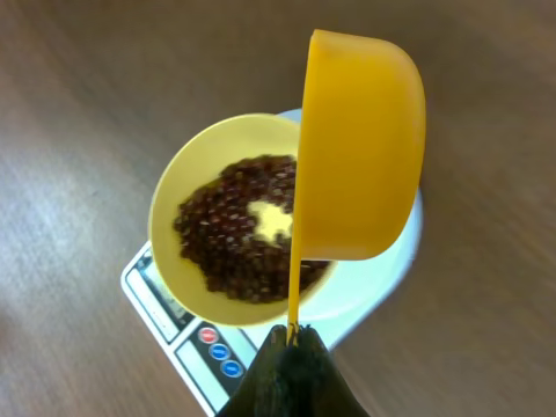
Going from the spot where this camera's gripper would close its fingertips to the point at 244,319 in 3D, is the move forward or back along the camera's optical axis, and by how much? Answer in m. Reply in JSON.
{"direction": "forward", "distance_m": 0.107}

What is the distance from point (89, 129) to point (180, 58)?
0.113 m

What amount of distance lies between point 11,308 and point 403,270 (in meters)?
0.355

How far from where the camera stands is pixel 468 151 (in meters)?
0.256

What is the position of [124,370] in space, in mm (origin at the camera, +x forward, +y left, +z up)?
(308, 123, -130)

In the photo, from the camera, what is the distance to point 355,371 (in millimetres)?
251

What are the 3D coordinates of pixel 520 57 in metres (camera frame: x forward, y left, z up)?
(0.258, -0.174, 0.108)

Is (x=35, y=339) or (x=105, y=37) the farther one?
(x=105, y=37)

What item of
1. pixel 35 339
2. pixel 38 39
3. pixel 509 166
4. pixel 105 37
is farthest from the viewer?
pixel 38 39

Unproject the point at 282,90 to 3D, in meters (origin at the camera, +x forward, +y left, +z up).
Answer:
(0.315, -0.004, 0.098)

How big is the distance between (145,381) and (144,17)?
0.340 m

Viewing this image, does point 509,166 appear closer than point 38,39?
Yes

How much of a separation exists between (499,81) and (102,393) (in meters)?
0.389

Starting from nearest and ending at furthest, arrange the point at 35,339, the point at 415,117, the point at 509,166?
the point at 415,117
the point at 509,166
the point at 35,339

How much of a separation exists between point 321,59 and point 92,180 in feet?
1.059

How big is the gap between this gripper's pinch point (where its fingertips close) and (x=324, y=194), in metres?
0.039

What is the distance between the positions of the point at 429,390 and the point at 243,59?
0.296 m

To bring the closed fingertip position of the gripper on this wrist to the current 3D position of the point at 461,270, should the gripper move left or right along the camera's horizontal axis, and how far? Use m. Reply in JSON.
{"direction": "right", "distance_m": 0.117}

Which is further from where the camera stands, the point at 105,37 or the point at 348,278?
the point at 105,37

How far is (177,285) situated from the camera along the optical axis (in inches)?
8.58

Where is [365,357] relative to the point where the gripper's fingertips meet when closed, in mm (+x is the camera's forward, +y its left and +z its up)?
(156, -54, -66)

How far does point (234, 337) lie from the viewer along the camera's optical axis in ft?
0.858

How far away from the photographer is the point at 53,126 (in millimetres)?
391

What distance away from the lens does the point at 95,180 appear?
35.9cm

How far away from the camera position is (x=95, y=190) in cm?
35.7

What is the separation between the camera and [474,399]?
22.5cm

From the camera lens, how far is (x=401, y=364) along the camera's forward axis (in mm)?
242
